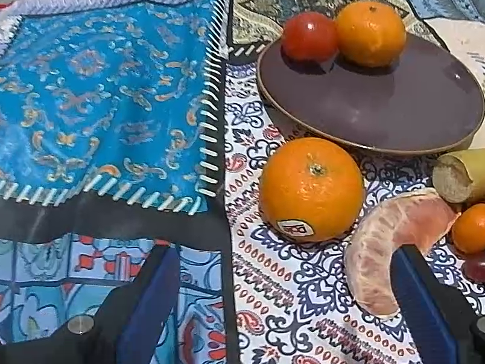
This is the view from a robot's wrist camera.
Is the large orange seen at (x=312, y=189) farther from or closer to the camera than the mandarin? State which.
closer
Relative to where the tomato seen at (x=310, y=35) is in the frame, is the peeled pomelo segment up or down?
down
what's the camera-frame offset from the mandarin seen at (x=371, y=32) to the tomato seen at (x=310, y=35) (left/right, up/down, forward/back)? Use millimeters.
51 to the left, 4 down, 1 forward
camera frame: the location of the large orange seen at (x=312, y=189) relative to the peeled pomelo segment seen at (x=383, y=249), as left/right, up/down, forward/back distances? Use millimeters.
40 to the left, 34 up, 0 back
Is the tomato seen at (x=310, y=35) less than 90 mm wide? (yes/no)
yes
